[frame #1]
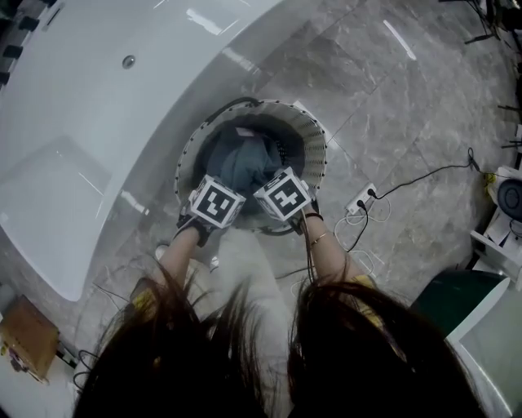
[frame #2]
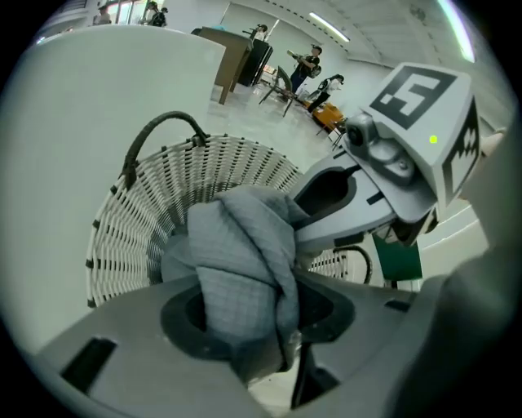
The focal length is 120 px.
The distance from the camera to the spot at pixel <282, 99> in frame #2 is 8 feet.
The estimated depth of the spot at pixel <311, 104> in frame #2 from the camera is 9 feet.
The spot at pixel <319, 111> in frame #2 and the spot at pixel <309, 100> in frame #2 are 3 feet apart.
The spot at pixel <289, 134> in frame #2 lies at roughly 4 feet from the camera.
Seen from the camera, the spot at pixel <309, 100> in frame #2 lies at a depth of 9 feet.
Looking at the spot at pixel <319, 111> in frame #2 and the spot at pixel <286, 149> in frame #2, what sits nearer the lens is the spot at pixel <286, 149> in frame #2.
